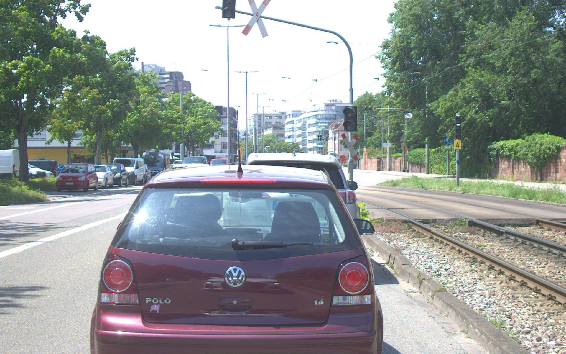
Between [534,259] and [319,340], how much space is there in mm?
11638

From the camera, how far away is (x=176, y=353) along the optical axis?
5148 millimetres

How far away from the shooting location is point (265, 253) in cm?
516

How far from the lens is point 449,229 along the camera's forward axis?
23.1m

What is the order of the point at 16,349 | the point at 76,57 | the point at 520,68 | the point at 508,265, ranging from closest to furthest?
the point at 16,349 → the point at 508,265 → the point at 76,57 → the point at 520,68

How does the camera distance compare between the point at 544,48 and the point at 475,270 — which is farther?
the point at 544,48

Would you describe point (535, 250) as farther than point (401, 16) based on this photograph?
No

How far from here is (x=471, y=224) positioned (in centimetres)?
2384

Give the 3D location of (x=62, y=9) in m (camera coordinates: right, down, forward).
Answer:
(-11.02, -8.23, 51.00)

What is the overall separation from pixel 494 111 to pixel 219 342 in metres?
63.2

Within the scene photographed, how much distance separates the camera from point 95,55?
5118 centimetres

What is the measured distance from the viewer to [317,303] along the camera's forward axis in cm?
520

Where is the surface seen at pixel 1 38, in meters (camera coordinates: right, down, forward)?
(-11.27, -5.41, 40.76)

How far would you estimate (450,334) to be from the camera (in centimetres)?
916

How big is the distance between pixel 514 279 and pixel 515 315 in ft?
10.3

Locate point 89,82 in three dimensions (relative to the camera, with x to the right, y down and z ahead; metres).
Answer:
(-11.99, -5.67, 63.15)

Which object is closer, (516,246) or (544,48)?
(516,246)

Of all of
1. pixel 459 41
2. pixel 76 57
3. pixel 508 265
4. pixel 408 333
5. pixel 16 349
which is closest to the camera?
pixel 16 349

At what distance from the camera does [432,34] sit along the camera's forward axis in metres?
71.3

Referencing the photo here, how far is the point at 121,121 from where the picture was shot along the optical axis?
72237 mm

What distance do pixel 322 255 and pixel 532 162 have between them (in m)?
56.6

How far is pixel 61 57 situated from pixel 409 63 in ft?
112

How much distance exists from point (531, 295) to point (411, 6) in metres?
66.6
